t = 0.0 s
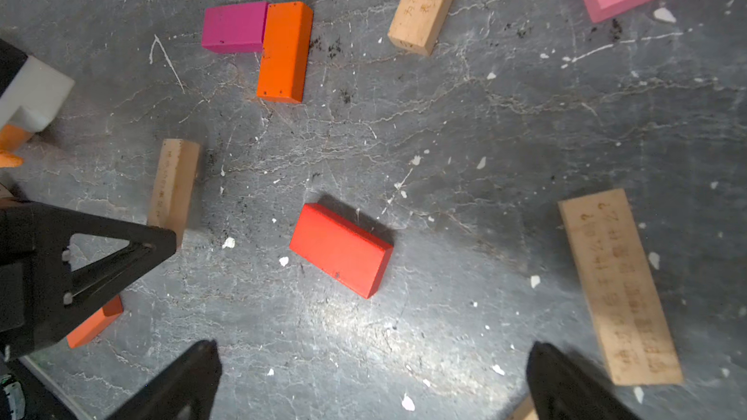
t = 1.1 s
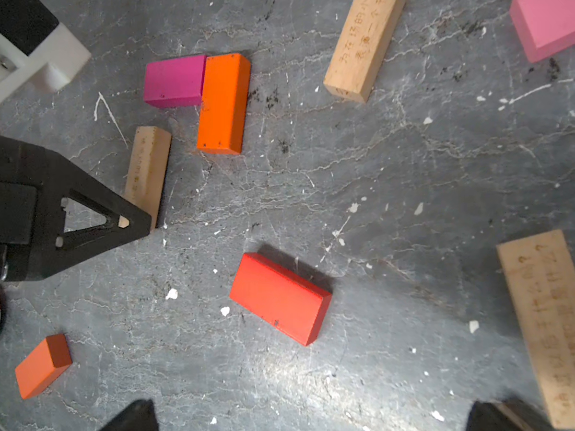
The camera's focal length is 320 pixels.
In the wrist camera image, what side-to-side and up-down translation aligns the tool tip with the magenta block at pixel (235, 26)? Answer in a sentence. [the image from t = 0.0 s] Move 10.5 centimetres to the left and 7.4 centimetres up to align with the magenta block at pixel (235, 26).
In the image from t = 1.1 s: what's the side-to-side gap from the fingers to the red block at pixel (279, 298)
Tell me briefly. 2.4 centimetres to the left.
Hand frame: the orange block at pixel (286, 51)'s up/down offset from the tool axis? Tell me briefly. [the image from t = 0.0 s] 6.1 centimetres up relative to the gripper axis.
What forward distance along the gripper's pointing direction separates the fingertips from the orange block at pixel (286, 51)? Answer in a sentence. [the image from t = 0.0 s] It's 16.1 centimetres.
